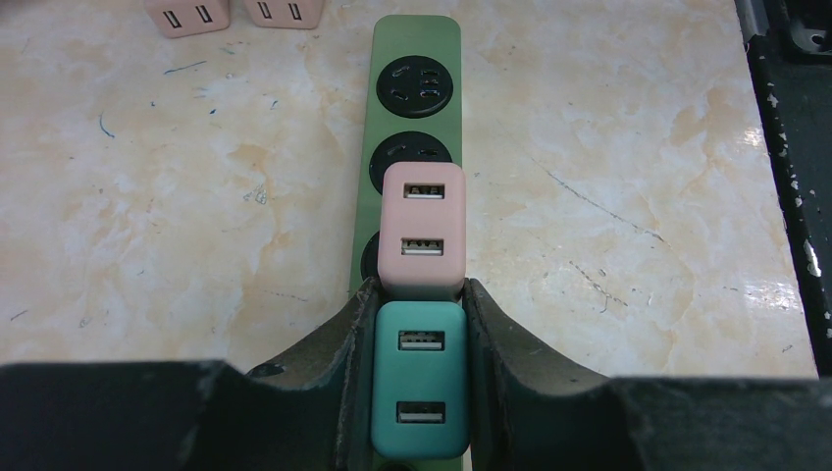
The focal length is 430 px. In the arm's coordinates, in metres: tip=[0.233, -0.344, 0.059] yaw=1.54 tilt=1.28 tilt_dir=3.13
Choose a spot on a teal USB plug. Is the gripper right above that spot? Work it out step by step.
Teal USB plug: pixel (420, 363)
Spot straight below the gripper: (422, 290)
Offset right in the picture ≈ 0.002 m
Offset up in the picture ≈ -0.028 m
Picture right, in the arm's axes = (cos(yaw), sin(yaw)) = (cos(1.54), sin(1.54)) = (0.031, 1.000)
Picture up, in the arm's axes = (-sin(yaw), cos(yaw)) = (-1.000, 0.031)
Move = offset right × picture right + offset up × picture up = 0.002 × (0.031, 1.000) + (-0.028) × (-1.000, 0.031) = (0.028, 0.001) m
New position = tip + move = (0.233, -0.344) + (0.028, 0.001) = (0.261, -0.343) m
Distance to move = √(0.028² + 0.001²) = 0.028 m
Lined up (within 0.02 m)? 0.028 ≥ 0.02, so no
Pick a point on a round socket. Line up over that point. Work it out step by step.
Round socket: pixel (414, 85)
Spot straight below the gripper: (422, 290)
Offset right in the picture ≈ -0.005 m
Offset up in the picture ≈ 0.106 m
Picture right, in the arm's axes = (cos(yaw), sin(yaw)) = (cos(1.54), sin(1.54)) = (0.031, 1.000)
Picture up, in the arm's axes = (-sin(yaw), cos(yaw)) = (-1.000, 0.031)
Move = offset right × picture right + offset up × picture up = -0.005 × (0.031, 1.000) + 0.106 × (-1.000, 0.031) = (-0.106, -0.002) m
New position = tip + move = (0.233, -0.344) + (-0.106, -0.002) = (0.127, -0.346) m
Distance to move = √((-0.106)² + (-0.002)²) = 0.106 m
Lined up to begin with (within 0.02 m)? 0.106 ≥ 0.02, so no
